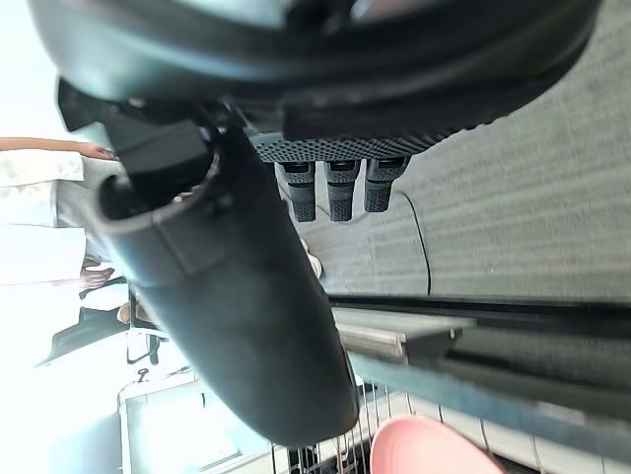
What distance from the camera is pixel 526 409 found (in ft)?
0.438

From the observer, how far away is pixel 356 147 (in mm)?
80

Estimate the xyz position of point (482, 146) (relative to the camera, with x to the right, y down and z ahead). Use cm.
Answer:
(38.3, -22.6, 70.0)

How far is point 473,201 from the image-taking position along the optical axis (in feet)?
2.389

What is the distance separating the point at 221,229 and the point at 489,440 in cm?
30.7

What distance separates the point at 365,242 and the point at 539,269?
0.499 meters

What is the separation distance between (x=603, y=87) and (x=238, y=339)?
75.6 centimetres

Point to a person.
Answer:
(49, 197)

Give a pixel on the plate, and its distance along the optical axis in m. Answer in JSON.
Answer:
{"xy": [434, 450], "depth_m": 0.299}

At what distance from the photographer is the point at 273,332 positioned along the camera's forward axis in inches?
2.62

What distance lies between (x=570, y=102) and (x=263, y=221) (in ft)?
2.455

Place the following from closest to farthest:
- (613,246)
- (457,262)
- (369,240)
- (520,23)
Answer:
(520,23)
(613,246)
(457,262)
(369,240)

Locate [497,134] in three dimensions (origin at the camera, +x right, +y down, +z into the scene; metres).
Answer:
(0.403, -0.244, 0.674)

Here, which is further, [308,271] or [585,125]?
[585,125]

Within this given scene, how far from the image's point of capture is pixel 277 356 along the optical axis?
70 millimetres

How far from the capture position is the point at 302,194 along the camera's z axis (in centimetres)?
15.0

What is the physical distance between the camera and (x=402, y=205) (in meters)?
0.889

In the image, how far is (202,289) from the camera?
0.058 meters

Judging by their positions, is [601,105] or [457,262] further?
[457,262]
